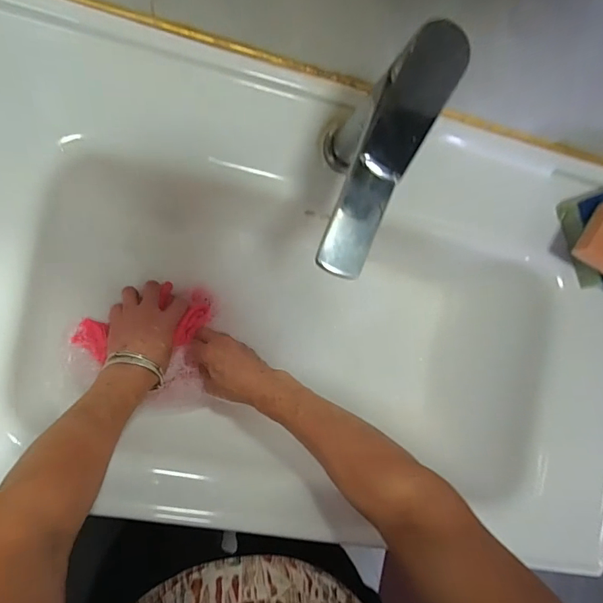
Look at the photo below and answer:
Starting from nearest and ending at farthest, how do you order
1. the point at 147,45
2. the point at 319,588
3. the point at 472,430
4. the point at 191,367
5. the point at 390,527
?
the point at 390,527 < the point at 319,588 < the point at 147,45 < the point at 191,367 < the point at 472,430

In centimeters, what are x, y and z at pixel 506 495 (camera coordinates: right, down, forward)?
(25.4, 24.5, 54.9)

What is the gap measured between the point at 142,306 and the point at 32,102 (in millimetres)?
220

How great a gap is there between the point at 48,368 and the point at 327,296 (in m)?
0.34

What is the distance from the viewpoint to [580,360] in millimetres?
563

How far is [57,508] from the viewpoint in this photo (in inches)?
10.65

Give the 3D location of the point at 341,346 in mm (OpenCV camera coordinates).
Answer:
(51, 62, 583)

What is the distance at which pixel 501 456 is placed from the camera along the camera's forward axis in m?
0.56

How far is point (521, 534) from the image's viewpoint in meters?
0.53

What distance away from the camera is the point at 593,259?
490 millimetres

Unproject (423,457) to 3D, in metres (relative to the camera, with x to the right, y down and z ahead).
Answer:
(0.159, 0.208, 0.573)

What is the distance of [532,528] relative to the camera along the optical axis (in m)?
0.53

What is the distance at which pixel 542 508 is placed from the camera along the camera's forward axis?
0.54m

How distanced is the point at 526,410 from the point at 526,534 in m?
0.15

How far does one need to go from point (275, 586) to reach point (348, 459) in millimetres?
132

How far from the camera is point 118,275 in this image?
1.636 ft

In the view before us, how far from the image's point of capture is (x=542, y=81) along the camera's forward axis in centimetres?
45.5

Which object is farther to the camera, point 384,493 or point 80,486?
point 384,493

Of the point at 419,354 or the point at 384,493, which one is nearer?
the point at 384,493

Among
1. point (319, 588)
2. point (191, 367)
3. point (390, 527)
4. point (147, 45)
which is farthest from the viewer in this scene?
point (191, 367)

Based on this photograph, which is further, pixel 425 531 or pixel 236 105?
pixel 236 105

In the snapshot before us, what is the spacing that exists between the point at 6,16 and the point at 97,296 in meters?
0.27

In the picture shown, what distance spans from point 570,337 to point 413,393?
19.4 cm
